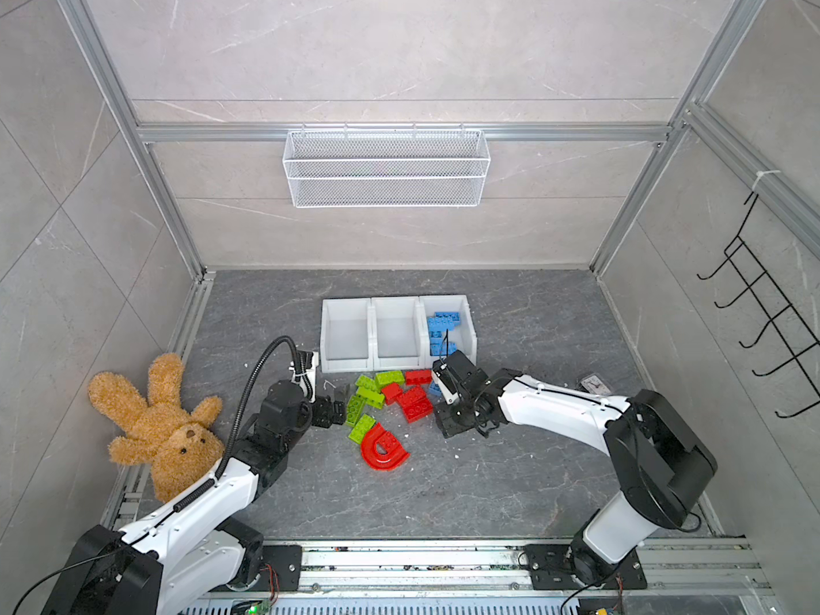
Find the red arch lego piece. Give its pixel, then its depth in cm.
(382, 450), 88.8 cm
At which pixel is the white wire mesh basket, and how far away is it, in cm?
(394, 158), 133.6 cm
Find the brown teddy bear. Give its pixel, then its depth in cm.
(181, 445), 79.6 cm
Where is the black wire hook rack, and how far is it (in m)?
(781, 314), 0.692 m
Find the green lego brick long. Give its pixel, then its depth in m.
(375, 398), 0.943 m
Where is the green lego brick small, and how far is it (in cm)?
(357, 434), 90.3 cm
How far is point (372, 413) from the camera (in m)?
0.942
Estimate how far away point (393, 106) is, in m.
0.904
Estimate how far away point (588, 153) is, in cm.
99.9
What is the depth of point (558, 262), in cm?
127.1
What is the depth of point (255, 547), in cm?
66.3
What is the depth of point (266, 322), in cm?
111.4
